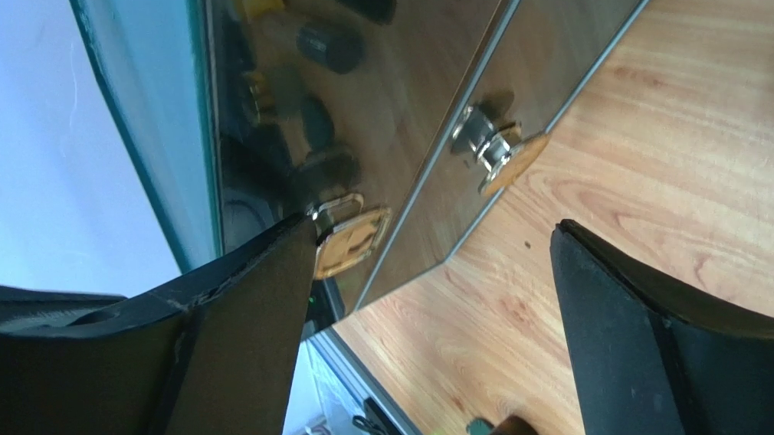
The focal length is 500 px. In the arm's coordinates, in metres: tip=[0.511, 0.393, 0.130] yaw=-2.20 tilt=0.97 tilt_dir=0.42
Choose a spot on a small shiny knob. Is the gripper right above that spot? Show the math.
Small shiny knob: at (504, 152)
Going straight down, the gripper lands at: (635, 134)
Offset right in the picture ≈ -0.027 m
Offset up in the picture ≈ -0.004 m
Picture right, in the arm's axes = (cos(yaw), sin(yaw)) = (cos(-2.20), sin(-2.20)) = (-0.589, -0.808)
Picture up, in the arm's axes = (-sin(yaw), cos(yaw)) = (0.808, -0.589)
Move = offset right * picture right + offset up * picture up = -0.027 * (-0.589, -0.808) + (-0.004) * (0.808, -0.589) = (0.013, 0.024) m
Goal = tip + move = (0.511, 0.393) + (0.013, 0.024) = (0.524, 0.417) m
Length of the move = sqrt(0.013^2 + 0.024^2) = 0.027 m
Lined up (within 0.02 m)? 0.027 >= 0.02, so no
